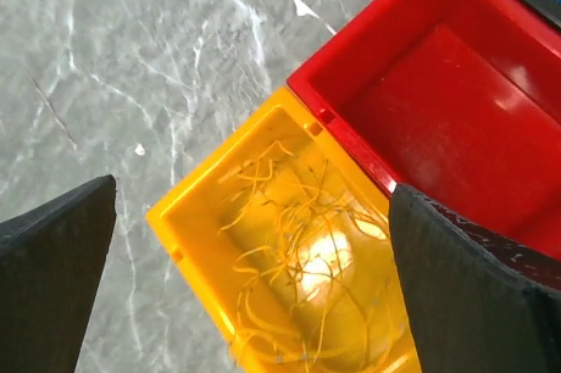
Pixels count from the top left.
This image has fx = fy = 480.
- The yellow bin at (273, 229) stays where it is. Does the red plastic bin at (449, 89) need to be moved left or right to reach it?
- Left
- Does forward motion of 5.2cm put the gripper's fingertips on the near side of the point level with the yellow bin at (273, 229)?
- Yes
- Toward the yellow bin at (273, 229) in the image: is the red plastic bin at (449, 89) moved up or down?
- Down
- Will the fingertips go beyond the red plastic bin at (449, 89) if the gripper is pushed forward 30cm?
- Yes
